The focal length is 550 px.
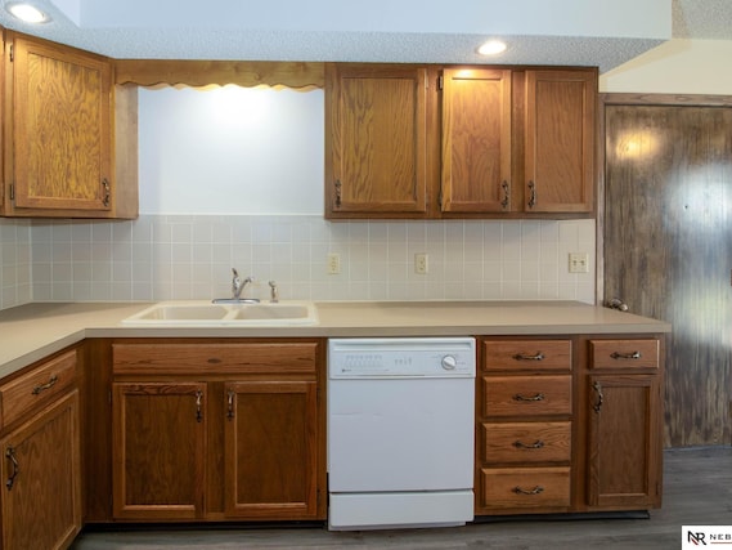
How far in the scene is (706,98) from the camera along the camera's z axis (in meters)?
2.97

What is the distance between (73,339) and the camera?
6.46ft

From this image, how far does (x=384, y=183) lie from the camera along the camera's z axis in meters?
2.47

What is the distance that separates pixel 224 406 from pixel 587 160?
6.28ft

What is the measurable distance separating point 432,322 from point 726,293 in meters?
1.91

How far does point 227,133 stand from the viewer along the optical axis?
2762 mm

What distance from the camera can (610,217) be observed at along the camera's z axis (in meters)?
2.94

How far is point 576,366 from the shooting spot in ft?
7.28

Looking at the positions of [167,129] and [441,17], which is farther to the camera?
[167,129]

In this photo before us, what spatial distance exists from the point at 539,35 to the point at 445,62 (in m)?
0.43

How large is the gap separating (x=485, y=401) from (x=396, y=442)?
1.28ft

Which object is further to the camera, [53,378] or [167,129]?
[167,129]

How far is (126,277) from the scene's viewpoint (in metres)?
2.74

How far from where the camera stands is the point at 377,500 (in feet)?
7.08

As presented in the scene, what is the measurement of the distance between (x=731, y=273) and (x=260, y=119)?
2.68 metres

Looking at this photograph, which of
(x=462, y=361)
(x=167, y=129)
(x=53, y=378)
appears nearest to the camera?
(x=53, y=378)

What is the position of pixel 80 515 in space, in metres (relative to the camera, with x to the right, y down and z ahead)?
(-1.08, 0.91, 2.06)

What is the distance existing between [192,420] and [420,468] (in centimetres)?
91

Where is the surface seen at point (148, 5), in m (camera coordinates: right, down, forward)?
(-0.84, -1.03, 2.10)

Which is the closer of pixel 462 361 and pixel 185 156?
pixel 462 361

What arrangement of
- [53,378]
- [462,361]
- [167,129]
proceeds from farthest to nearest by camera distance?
[167,129] > [462,361] > [53,378]

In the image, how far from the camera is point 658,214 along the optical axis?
2.97 m

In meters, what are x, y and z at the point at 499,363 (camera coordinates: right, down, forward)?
(0.53, 0.35, 2.19)
